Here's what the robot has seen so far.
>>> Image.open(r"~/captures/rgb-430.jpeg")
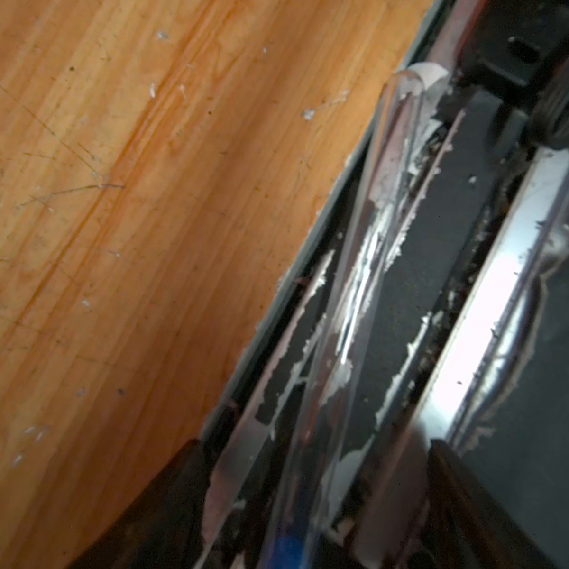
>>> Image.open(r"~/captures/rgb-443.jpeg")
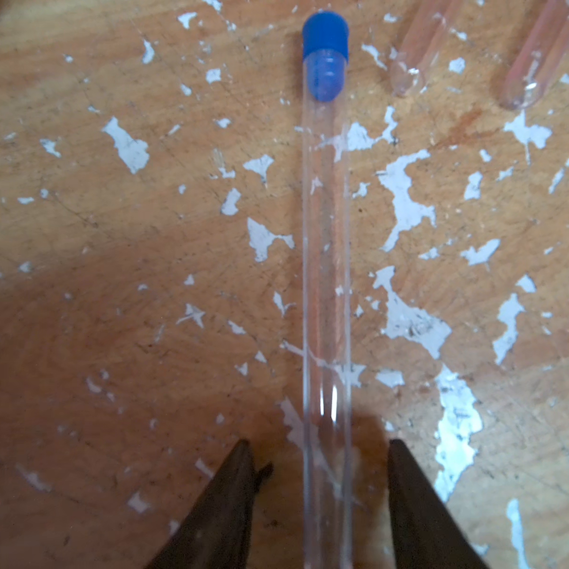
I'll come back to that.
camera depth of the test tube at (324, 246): 4.0 inches
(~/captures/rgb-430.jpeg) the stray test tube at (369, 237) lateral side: Right
